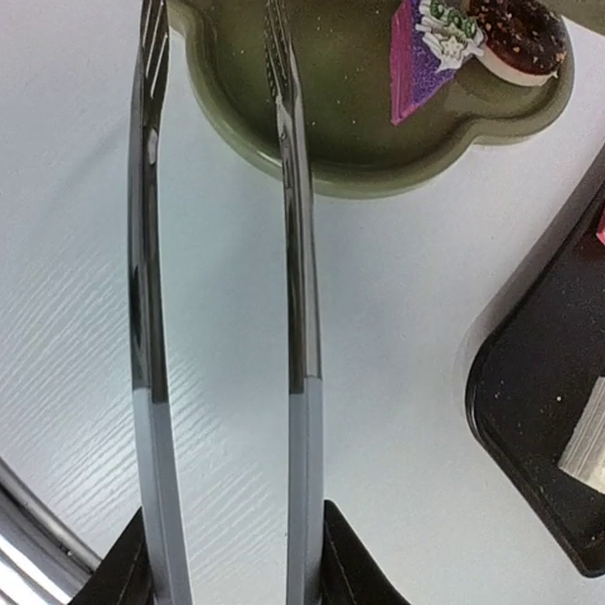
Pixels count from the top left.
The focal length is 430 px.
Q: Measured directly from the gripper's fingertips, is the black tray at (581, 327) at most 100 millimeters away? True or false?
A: false
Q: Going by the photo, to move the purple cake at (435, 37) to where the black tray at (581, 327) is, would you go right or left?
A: right
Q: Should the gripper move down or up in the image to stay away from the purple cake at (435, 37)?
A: down
